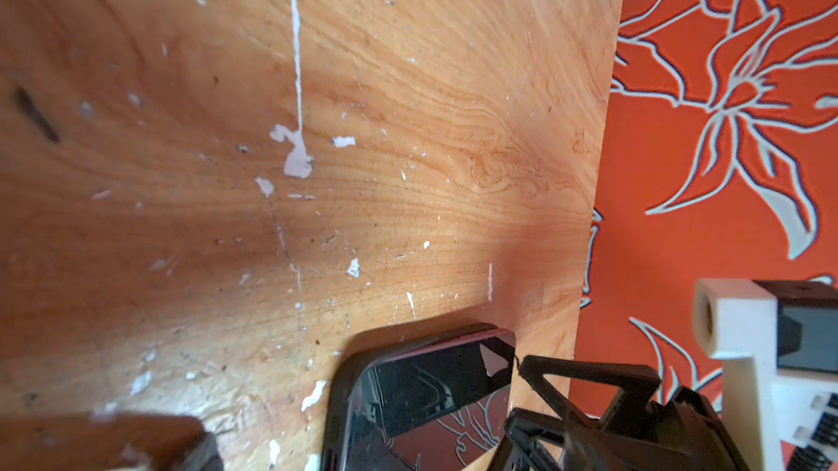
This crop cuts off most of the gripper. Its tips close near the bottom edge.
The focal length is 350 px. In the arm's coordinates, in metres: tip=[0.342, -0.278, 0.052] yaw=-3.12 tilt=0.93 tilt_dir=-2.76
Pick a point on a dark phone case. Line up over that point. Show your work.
Dark phone case: at (362, 360)
Where the gripper would land: (291, 399)
Error right in the picture: about 0.028 m
Error up in the picture: about 0.004 m
Picture right, in the arm's axes = (cos(yaw), sin(yaw)) = (cos(-3.12), sin(-3.12)) = (-1.000, -0.022)
Picture up, in the arm's axes = (-sin(yaw), cos(yaw)) = (0.022, -1.000)
Move = error right * picture right + error up * picture up = 0.028 * (-1.000, -0.022) + 0.004 * (0.022, -1.000) = (-0.028, -0.005) m
Goal = tip + move = (0.342, -0.278) + (-0.028, -0.005) = (0.314, -0.283) m
Length of the move = sqrt((-0.028)^2 + (-0.005)^2) = 0.028 m
Already lined up (within 0.02 m)? 0.028 >= 0.02, so no
